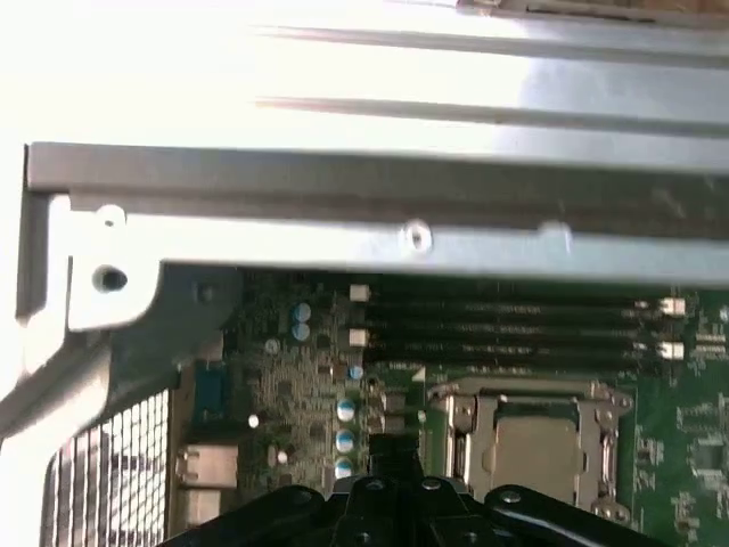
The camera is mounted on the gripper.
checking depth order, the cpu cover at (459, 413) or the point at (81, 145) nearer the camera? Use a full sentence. Between the cpu cover at (459, 413) and the point at (81, 145), the one that comes first in depth is the point at (81, 145).
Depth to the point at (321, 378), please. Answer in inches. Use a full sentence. Looking through the camera, the point at (321, 378) is about 8.7 inches away.
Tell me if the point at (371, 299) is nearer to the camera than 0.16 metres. Nope
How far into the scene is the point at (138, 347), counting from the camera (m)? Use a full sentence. Along the camera's viewing axis, the point at (138, 347) is 0.105 metres out.
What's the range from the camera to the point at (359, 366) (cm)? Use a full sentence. The range from the camera to the point at (359, 366) is 21.3 centimetres.
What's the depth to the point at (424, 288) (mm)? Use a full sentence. The estimated depth of the point at (424, 288) from the camera is 223 millimetres.
